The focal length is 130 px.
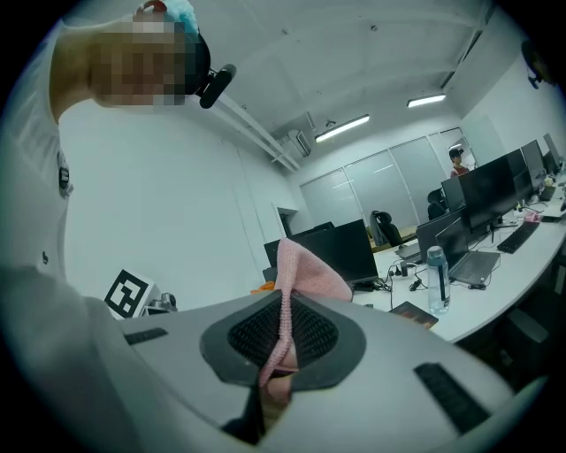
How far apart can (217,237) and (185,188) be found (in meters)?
0.521

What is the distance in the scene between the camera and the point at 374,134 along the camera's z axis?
8.171 ft

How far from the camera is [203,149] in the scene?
50.08 inches

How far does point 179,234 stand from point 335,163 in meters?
3.275

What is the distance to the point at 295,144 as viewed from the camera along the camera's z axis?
2686mm

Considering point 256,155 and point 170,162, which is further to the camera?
point 256,155

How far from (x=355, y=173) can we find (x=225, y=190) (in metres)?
2.770

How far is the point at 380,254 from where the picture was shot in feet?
3.836

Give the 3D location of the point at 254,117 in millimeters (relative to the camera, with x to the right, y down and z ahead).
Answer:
(-616, -2065, 2113)

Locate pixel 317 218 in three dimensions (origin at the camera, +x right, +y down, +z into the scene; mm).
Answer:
(763, -155, 3197)

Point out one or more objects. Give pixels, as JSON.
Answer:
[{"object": "cloth", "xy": [295, 287]}]

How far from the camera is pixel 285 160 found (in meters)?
2.851

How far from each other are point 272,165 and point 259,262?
2.346 metres

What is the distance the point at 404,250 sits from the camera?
93.2 centimetres

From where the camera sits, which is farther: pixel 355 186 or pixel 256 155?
pixel 355 186

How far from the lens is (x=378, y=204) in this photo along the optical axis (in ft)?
8.561

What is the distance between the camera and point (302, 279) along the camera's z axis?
116 mm
